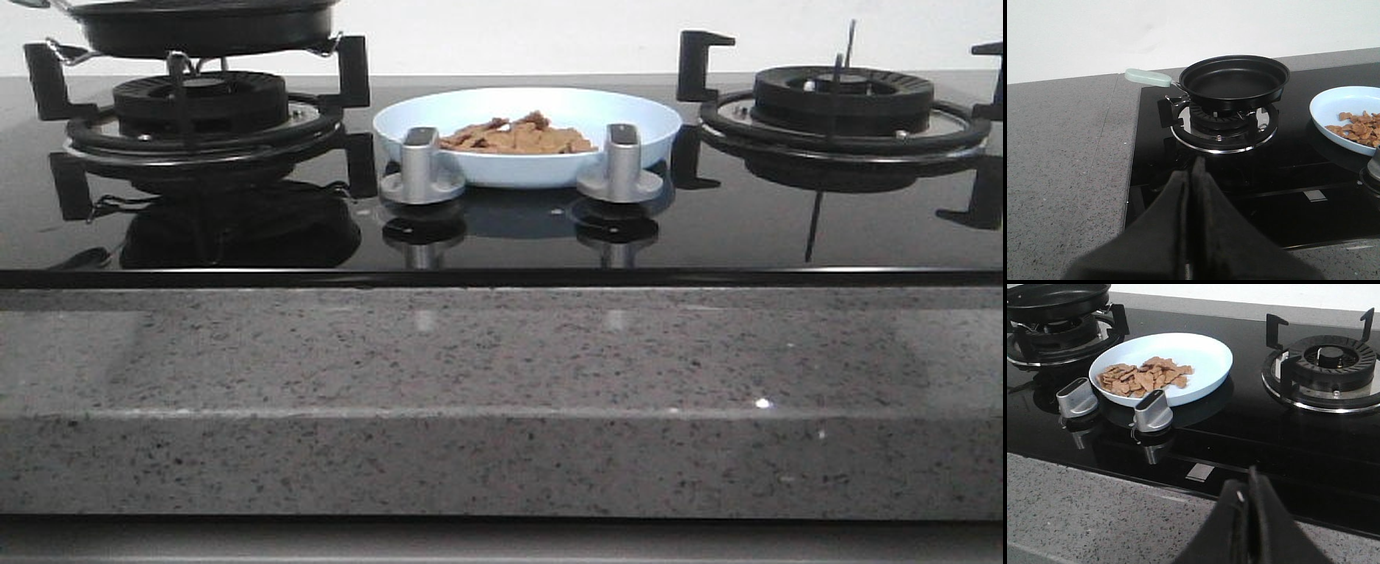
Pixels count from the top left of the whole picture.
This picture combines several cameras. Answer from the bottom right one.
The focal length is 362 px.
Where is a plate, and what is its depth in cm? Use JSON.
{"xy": [1204, 349], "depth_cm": 53.6}
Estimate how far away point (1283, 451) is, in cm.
36.4
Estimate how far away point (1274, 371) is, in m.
0.480
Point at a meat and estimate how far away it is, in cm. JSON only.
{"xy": [1145, 376], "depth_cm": 45.9}
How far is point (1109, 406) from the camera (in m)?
0.439
